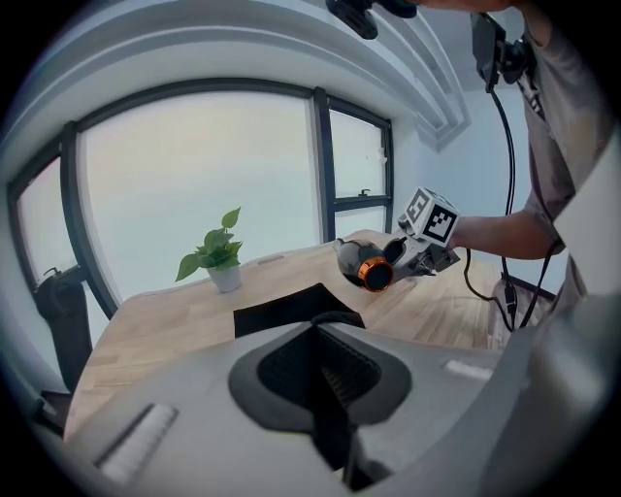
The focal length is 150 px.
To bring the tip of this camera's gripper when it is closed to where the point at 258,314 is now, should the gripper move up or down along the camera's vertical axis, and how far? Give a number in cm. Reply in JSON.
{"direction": "down", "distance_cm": 10.0}

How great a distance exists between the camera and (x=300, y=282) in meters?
0.449

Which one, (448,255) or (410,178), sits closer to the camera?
(448,255)

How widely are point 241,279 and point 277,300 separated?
205mm

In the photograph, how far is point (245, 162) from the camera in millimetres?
757

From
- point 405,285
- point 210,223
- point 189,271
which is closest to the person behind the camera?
point 189,271

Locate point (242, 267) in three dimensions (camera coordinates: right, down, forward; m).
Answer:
(-0.293, 0.070, 0.578)

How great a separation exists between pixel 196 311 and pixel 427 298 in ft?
2.069

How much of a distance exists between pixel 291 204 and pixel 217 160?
0.541 meters

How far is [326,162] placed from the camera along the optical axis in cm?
92.5

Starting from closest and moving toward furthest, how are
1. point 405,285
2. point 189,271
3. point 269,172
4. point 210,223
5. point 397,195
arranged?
1. point 189,271
2. point 405,285
3. point 210,223
4. point 269,172
5. point 397,195

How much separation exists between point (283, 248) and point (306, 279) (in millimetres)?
636

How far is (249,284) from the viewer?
17.91 inches

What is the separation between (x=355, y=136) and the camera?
3.389 feet

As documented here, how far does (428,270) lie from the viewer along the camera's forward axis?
0.255 metres

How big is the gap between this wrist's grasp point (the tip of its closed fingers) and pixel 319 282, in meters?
0.325

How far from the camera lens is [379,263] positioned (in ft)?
0.697

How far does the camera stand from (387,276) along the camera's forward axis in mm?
219

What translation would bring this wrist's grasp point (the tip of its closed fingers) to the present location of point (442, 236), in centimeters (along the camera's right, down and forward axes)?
(20.6, -7.7, 8.2)

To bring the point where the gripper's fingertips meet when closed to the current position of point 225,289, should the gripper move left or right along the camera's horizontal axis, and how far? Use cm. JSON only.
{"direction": "left", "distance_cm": 27.9}

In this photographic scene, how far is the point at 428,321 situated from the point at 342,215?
103.4cm

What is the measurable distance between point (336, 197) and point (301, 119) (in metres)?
0.635

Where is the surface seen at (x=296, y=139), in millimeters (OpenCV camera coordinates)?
(-106, -762, 856)

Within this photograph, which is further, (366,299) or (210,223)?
(210,223)

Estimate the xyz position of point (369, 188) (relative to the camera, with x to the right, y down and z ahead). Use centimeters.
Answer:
(54.9, -59.5, 129.2)

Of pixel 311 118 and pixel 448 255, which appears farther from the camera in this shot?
pixel 311 118

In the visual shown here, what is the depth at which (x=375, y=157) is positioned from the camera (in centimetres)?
122.9
